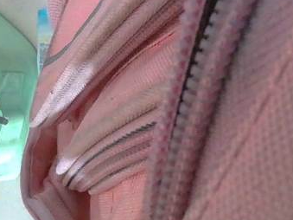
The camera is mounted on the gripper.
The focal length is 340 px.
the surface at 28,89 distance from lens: 51.0 cm
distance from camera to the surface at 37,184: 13.0 cm
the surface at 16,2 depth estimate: 56.4 cm
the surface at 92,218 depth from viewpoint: 11.0 cm
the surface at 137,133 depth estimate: 8.7 cm
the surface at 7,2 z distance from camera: 59.0 cm
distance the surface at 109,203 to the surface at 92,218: 1.2 cm
